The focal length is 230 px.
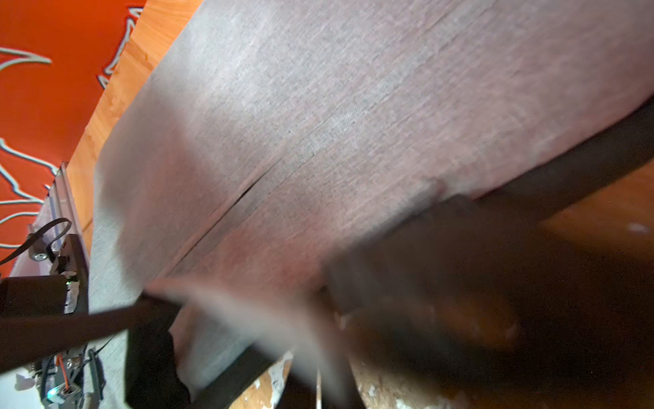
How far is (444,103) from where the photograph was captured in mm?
96

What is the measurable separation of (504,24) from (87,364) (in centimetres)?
44.0

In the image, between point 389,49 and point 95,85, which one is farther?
point 95,85

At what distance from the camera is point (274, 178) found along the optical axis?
0.13 meters

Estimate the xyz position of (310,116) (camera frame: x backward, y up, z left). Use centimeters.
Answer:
(-12.6, 4.5, 0.9)

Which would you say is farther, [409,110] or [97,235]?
[97,235]

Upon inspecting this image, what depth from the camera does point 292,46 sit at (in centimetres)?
14.3

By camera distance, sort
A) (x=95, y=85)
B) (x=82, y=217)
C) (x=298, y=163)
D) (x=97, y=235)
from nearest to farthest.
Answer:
(x=298, y=163), (x=97, y=235), (x=82, y=217), (x=95, y=85)

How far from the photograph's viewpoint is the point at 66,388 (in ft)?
0.84

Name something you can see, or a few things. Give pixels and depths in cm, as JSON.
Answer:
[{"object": "weave", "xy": [354, 106], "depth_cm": 11.5}]

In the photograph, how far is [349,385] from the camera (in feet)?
0.21

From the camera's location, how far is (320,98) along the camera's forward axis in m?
0.12

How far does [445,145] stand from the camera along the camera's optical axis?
0.09 m

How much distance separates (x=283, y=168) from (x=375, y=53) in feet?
0.24

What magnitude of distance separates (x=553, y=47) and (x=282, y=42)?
136 mm

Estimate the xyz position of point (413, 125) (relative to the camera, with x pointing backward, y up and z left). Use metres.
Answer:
(-0.100, 0.032, -0.037)

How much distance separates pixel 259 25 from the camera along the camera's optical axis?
6.36 inches

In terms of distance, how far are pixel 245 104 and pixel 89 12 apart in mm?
509
